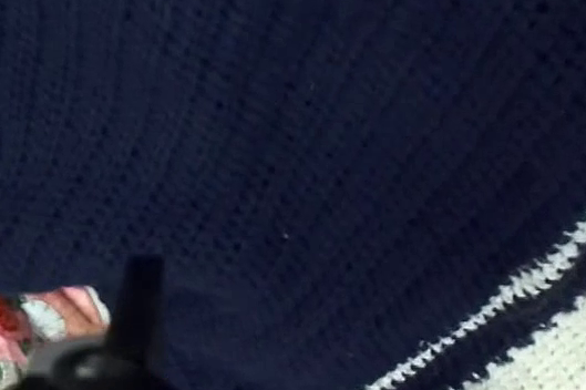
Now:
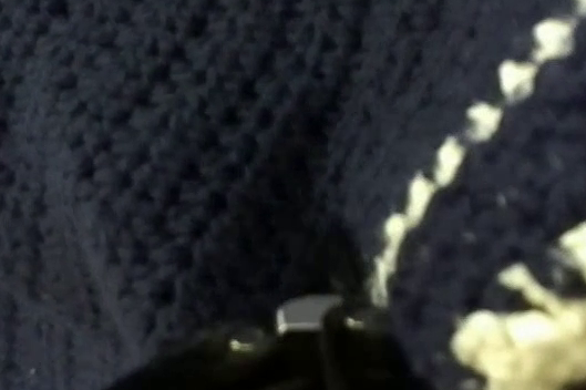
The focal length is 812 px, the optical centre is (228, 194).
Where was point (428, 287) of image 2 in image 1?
on the gripper
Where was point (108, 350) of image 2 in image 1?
[400, 64]
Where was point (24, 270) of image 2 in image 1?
[362, 12]
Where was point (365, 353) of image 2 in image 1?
on the gripper
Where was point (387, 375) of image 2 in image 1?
on the gripper
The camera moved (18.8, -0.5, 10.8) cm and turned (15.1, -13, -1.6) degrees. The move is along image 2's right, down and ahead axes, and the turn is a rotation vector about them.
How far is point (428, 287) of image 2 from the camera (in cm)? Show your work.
Same point in image 1: it moves with the camera, so can't triangulate
Depth ≈ 10.8 cm
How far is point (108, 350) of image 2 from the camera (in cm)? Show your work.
Same point in image 1: (400, 64)
Lens distortion: small
Without the rotation = (400, 64) rotated by (-15.1, 13, 1.6) degrees = (606, 287)
Disparity in x = 606 - 108 = 498 px
Pixels from centre = 606 - 228 = 378 px
Depth = (focal length * move right - pixels from centre * move ahead) / disparity = (812 * 18.8 - 378 * 10.8) / 498 = (15265.6 - 4082.4) / 498 = 11183.2 / 498 = 22.5 cm
